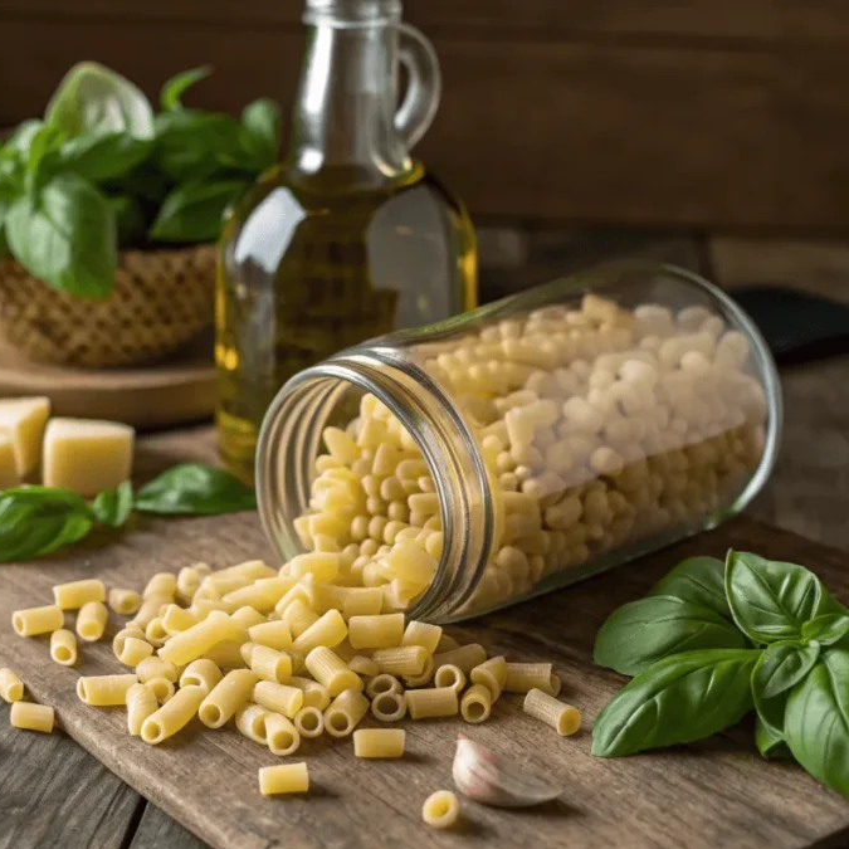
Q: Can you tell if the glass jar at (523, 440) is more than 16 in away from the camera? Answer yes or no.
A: Yes
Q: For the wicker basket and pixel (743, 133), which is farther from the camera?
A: Probably pixel (743, 133).
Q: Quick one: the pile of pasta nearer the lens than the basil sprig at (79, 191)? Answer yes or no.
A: Yes
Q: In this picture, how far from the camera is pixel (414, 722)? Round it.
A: Looks like 25 in.
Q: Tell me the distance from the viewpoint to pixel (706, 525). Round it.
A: Roughly 28 in.
